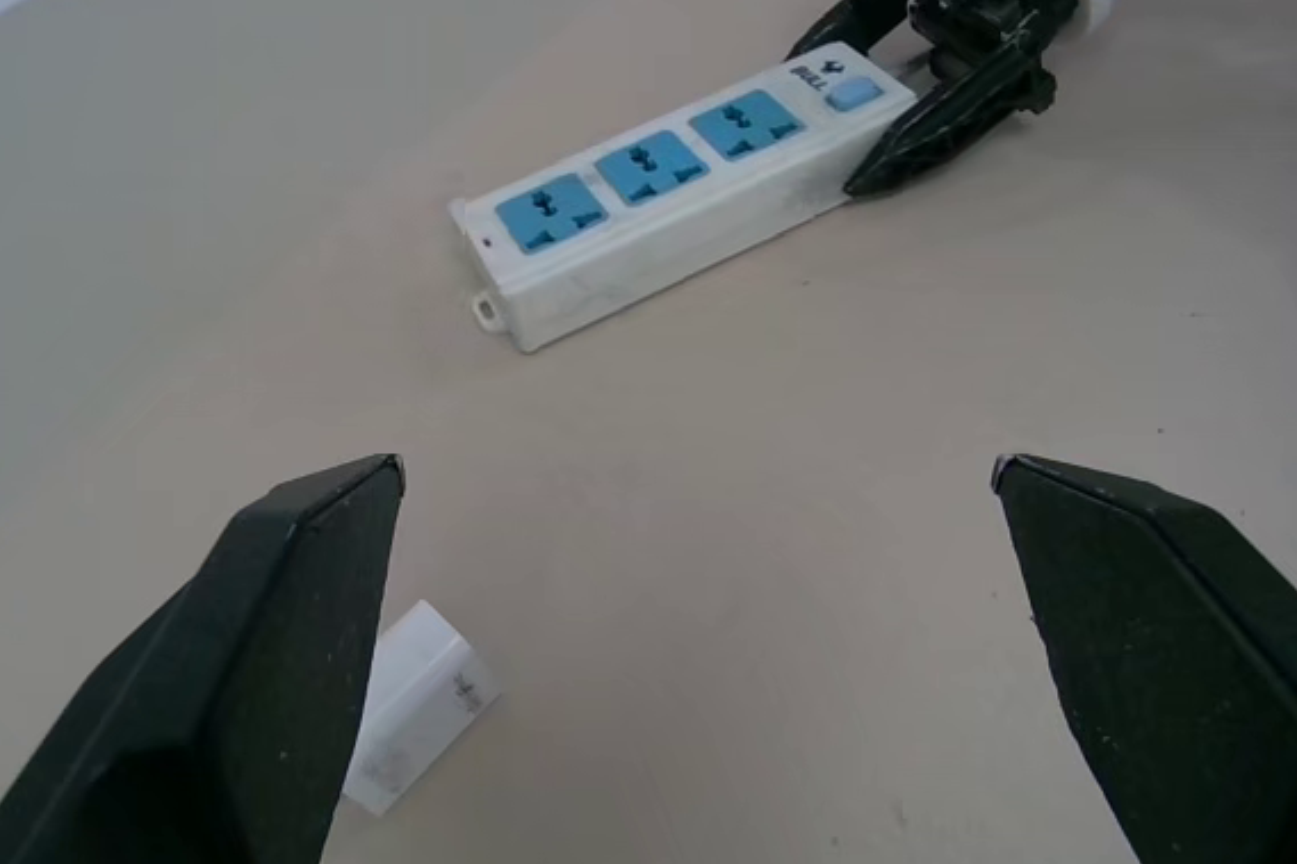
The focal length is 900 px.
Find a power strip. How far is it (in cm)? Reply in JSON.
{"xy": [694, 188], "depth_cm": 30.6}
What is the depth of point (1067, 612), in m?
0.09
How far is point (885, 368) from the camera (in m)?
0.29
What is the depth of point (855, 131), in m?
0.31
